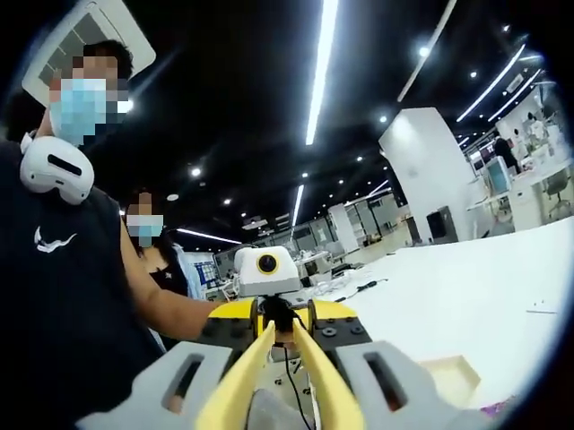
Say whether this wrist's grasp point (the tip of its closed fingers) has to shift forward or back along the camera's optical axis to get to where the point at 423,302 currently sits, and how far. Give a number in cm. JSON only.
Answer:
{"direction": "forward", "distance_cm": 42.1}

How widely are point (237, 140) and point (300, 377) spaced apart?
2.652m

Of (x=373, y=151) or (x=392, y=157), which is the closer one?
(x=392, y=157)

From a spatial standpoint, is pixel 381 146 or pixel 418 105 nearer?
pixel 418 105

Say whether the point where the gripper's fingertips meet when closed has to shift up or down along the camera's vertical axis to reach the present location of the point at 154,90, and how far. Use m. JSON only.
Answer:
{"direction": "up", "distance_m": 1.324}

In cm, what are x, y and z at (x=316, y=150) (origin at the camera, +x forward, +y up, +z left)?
(318.2, 119.2, -57.2)

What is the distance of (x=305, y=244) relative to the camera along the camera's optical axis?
5623 mm

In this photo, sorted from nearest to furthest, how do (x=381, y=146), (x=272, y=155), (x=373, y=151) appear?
1. (x=272, y=155)
2. (x=381, y=146)
3. (x=373, y=151)

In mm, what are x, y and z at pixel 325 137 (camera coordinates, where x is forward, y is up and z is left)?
(2901, 1325, -685)

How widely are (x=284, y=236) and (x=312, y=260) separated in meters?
1.099

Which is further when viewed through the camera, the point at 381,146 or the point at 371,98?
the point at 381,146

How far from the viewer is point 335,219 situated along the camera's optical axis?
573.1 cm

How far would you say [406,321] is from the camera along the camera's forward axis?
0.500 meters

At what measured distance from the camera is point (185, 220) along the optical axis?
4166 millimetres

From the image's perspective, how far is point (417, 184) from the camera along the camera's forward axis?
2.594 m

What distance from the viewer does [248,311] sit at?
0.089 m

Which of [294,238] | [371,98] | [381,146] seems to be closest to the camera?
[371,98]

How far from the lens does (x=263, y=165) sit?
3197 mm

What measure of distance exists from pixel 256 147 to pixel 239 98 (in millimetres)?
967

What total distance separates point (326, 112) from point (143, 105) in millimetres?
2339

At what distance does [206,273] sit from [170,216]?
2.600 m

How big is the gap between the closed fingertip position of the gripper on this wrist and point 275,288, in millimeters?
108

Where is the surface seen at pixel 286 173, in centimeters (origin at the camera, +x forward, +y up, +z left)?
(368.0, 86.6, -5.2)

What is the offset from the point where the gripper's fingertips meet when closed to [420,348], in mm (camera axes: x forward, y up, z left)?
(194, -312, -367)

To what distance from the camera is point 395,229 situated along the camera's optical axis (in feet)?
16.738

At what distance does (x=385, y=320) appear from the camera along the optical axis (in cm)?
59.0

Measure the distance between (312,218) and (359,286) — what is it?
182.07 inches
